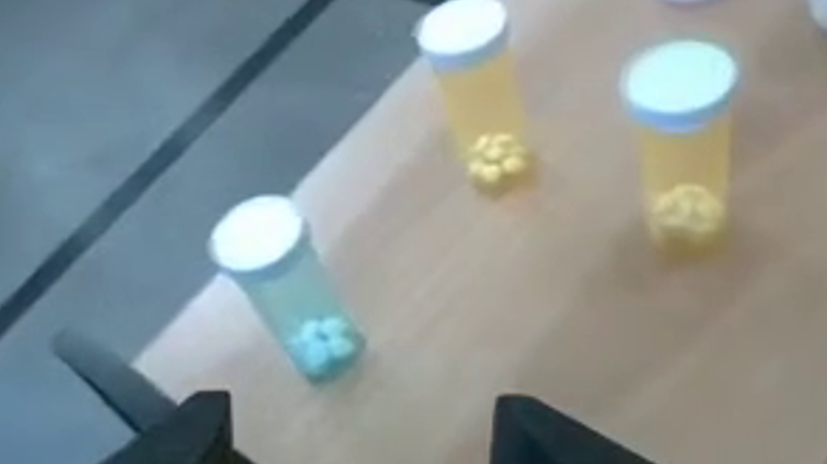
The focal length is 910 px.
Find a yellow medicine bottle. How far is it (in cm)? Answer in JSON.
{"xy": [462, 35], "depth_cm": 26.8}
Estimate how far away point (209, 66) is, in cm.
215.9
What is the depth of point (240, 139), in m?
1.96
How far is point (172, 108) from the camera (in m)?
2.11
